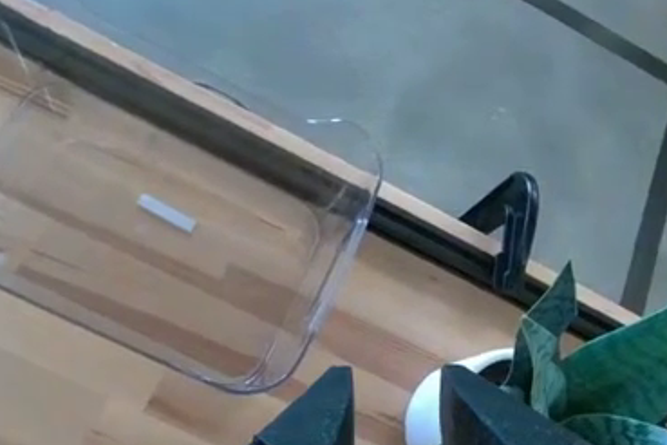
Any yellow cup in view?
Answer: Nope
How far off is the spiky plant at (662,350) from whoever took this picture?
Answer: 11.1 inches
